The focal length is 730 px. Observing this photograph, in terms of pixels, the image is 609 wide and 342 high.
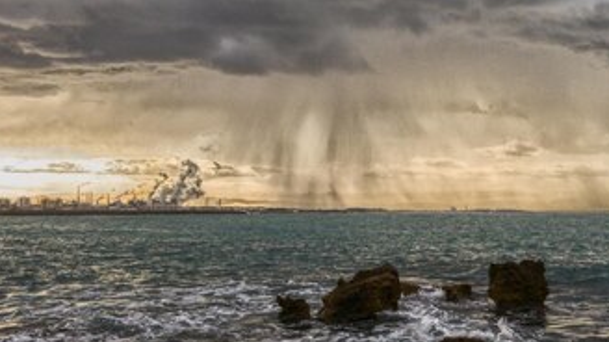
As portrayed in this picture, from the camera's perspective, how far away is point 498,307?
168 feet

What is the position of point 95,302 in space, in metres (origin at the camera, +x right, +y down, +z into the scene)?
(-15.47, 9.72, 55.15)

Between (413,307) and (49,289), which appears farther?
(49,289)

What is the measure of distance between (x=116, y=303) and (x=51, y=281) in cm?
2038

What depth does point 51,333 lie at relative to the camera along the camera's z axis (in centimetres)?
4142

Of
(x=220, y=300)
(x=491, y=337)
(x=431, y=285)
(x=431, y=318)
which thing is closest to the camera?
(x=491, y=337)

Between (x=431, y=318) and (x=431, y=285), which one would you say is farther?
(x=431, y=285)

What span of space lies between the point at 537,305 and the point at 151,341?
90.7ft

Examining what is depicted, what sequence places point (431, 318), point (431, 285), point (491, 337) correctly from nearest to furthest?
point (491, 337) → point (431, 318) → point (431, 285)

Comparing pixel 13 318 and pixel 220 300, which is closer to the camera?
pixel 13 318

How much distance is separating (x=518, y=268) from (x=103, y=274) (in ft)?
150

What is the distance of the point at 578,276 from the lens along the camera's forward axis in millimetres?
73571

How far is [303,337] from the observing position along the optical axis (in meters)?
40.1

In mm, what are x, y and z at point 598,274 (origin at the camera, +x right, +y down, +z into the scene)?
(30247, 10607, 74749)

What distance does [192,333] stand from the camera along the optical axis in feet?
135

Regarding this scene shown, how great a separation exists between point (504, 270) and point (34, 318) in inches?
1263

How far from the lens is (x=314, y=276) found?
251 feet

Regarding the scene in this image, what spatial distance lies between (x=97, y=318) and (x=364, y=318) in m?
16.6

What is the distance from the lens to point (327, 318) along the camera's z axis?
4552cm

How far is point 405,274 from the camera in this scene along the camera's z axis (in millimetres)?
80068

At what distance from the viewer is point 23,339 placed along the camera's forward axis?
3956cm

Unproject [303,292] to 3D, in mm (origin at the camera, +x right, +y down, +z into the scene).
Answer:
(-47, 10109, 61202)

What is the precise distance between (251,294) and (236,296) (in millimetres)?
1818
